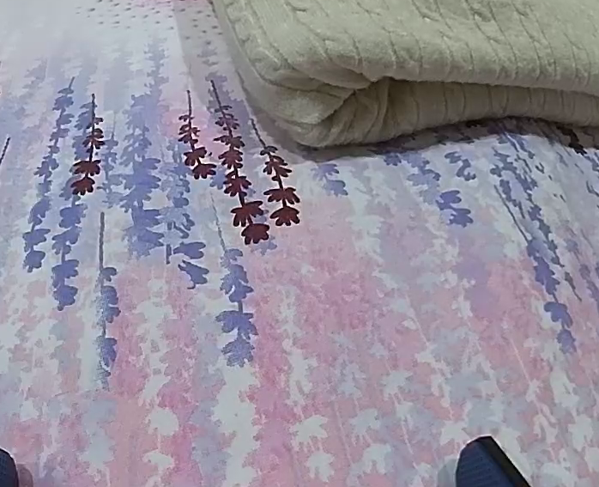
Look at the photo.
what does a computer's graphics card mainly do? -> it renders the images that get shown on the screen.
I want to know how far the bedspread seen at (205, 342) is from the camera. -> 12.8 cm
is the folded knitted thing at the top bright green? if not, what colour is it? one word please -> cream
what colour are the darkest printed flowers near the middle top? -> they're a dark maroon red.
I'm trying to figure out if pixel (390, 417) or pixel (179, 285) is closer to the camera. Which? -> pixel (390, 417)
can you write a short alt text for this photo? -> a folded cable-knit item rests on fabric printed with hanging flowers.
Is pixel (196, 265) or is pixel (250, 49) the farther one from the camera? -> pixel (250, 49)
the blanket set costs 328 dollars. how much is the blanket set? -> 328 dollars
